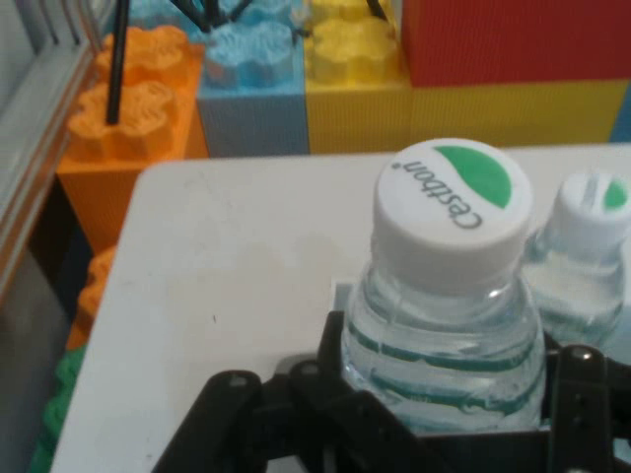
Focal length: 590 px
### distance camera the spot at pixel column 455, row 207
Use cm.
12.8 centimeters

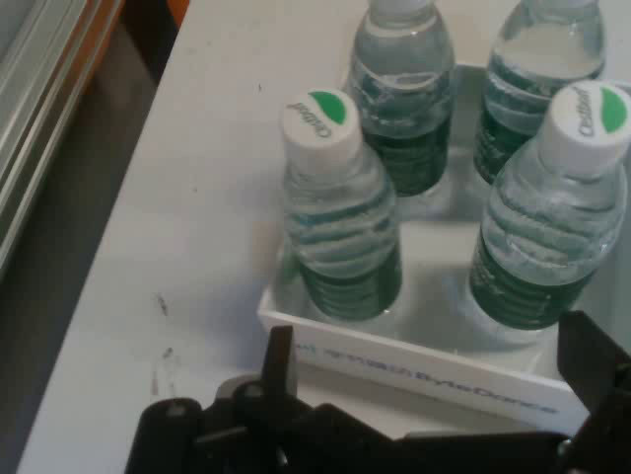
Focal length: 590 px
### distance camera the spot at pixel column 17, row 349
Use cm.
69.0 centimeters

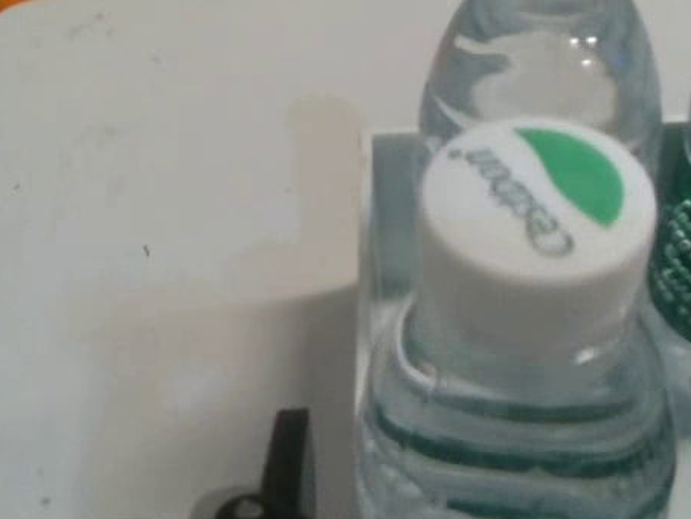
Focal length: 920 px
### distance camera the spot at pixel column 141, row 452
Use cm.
32.6 centimeters

